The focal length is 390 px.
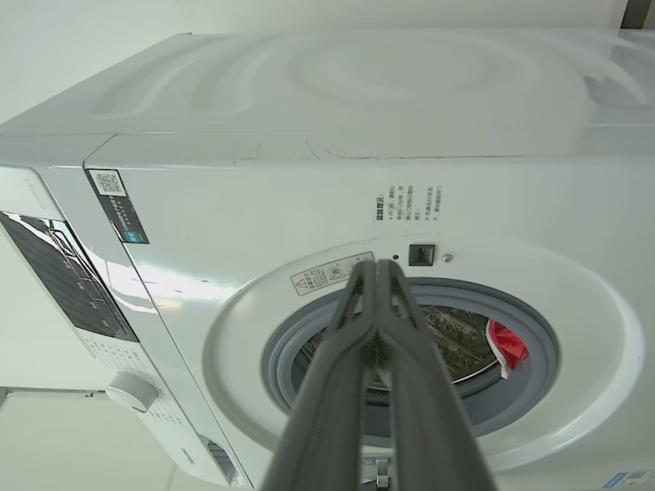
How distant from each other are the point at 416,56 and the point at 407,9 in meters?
0.30

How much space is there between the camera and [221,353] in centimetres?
43.1

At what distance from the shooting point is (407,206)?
27.3 cm

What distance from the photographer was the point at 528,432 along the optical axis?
0.51 meters

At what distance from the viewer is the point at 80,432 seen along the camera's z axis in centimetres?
134.3

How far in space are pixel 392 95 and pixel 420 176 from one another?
5.41 inches

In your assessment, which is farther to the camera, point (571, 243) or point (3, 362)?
point (3, 362)

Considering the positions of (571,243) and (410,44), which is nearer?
(571,243)

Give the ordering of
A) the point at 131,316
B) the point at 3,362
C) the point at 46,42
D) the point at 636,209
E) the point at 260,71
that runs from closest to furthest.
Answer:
the point at 636,209 < the point at 131,316 < the point at 260,71 < the point at 46,42 < the point at 3,362

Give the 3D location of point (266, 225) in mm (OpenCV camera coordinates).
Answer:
(-45, -16, 296)

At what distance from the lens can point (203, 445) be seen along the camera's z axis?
0.56 m

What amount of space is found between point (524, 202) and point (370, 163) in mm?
113

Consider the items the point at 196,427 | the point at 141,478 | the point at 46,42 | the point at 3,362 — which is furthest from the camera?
the point at 3,362

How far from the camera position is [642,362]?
0.36 m

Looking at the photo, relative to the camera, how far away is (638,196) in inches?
9.79

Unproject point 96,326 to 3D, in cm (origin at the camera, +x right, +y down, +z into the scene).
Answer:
(-23.4, 8.3, 41.5)

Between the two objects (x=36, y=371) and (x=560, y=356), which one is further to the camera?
(x=36, y=371)

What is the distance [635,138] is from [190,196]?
32.3 centimetres

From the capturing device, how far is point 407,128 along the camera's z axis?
292 mm

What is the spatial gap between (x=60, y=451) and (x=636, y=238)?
1660 mm

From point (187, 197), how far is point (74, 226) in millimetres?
105

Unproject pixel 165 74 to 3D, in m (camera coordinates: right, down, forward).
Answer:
(-0.182, -0.195, 0.458)

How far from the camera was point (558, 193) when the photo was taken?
254 mm
